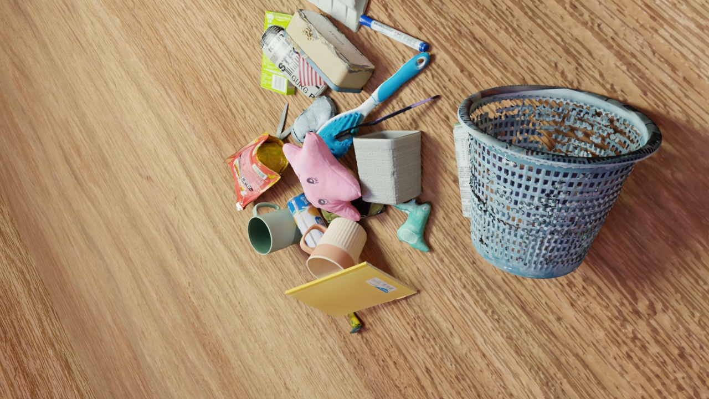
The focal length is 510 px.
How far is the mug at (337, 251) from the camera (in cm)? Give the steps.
Opposite edges: (306, 261), (367, 236)
Actual size ≈ 12.3 cm
Size in pixels = √((367 − 306)² + (261 − 236)²) = 66 px
Distance from the camera = focal length × actual size ÷ size in pixels = 510 × 12.3 ÷ 66 = 95.0 cm
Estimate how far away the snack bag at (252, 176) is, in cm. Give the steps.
Opposite edges: (267, 133), (238, 210)
Actual size ≈ 18.4 cm
Size in pixels = √((267 − 238)² + (210 − 133)²) = 82 px
Distance from the camera = focal length × actual size ÷ size in pixels = 510 × 18.4 ÷ 82 = 114.4 cm
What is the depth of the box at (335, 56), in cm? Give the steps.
Opposite edges: (292, 16), (362, 87)
Actual size ≈ 17.8 cm
Size in pixels = √((362 − 292)² + (87 − 16)²) = 100 px
Distance from the camera = focal length × actual size ÷ size in pixels = 510 × 17.8 ÷ 100 = 90.8 cm
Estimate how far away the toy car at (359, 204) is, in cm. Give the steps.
Opposite edges: (321, 214), (385, 205)
Actual size ≈ 12.4 cm
Size in pixels = √((385 − 321)² + (214 − 205)²) = 65 px
Distance from the camera = focal length × actual size ÷ size in pixels = 510 × 12.4 ÷ 65 = 97.3 cm
